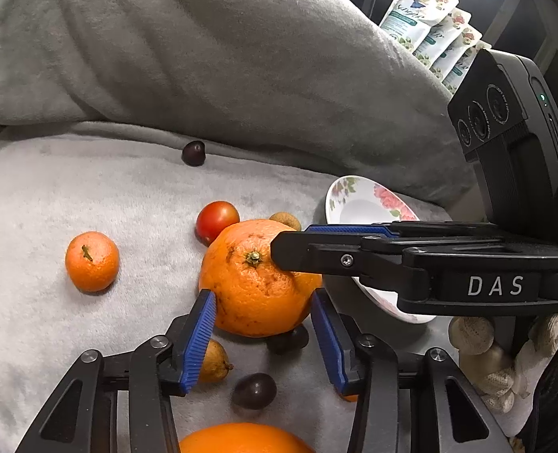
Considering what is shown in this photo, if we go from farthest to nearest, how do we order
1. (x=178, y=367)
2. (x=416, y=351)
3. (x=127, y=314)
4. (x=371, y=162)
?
(x=371, y=162) → (x=416, y=351) → (x=127, y=314) → (x=178, y=367)

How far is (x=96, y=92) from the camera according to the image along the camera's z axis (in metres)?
0.157

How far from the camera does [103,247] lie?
11.6cm

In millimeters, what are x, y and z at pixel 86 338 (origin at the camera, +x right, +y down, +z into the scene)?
(-112, 66, 100)

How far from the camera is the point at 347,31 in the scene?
0.533 feet

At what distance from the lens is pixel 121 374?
0.059 meters

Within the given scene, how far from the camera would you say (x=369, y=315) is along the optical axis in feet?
0.668

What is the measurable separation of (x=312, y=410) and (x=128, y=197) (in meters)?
0.209

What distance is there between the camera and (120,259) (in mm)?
140

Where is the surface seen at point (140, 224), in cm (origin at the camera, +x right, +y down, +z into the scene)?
(-10.2, -0.2, 16.1)

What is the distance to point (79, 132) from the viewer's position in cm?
17.6

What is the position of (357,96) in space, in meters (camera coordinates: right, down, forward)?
(0.082, -0.133, 0.217)

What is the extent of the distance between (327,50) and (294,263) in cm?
18.6

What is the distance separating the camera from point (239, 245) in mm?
129

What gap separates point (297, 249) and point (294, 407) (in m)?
0.110

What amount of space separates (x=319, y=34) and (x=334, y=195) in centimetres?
15.5

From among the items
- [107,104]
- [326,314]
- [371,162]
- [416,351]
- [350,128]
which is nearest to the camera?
[326,314]

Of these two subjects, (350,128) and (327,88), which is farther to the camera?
(350,128)

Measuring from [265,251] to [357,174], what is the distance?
25.3 centimetres

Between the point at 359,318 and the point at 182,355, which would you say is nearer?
the point at 182,355

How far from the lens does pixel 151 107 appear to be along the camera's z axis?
0.629 feet

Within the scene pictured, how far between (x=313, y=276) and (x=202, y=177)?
142mm

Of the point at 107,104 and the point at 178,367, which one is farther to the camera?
the point at 107,104
